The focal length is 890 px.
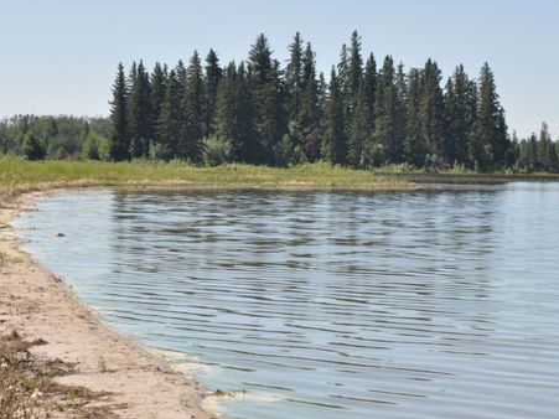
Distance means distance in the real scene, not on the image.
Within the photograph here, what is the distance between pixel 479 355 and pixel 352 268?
13.6 meters

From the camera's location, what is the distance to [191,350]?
599 inches

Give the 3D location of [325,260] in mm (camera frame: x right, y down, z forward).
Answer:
(1594, 1788, 30701)

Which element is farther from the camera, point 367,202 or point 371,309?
point 367,202

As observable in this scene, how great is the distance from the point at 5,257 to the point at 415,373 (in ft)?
52.3

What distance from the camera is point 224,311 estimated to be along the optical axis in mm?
19427

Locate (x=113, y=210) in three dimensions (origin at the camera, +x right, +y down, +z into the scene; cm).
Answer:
(-1061, 4, 5696)

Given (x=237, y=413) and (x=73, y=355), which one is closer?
(x=237, y=413)

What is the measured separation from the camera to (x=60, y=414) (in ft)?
33.2

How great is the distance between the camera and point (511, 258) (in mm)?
32594

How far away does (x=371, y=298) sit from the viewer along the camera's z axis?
71.7 feet

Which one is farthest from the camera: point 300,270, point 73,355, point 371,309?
point 300,270

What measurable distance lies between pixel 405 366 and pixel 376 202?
2409 inches

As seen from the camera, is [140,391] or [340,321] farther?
[340,321]

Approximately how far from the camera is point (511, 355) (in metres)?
15.1

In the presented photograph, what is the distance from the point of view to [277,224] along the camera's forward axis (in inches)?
1868

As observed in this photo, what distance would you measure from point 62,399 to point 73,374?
1466 mm

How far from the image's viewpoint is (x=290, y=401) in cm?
1189

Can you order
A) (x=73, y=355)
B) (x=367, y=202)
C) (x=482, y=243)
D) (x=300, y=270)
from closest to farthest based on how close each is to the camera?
1. (x=73, y=355)
2. (x=300, y=270)
3. (x=482, y=243)
4. (x=367, y=202)

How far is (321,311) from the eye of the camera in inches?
776

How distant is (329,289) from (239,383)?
35.4ft

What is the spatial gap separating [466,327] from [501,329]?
2.26ft

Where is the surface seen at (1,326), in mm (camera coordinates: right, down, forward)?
(-4713, 1991, 15162)
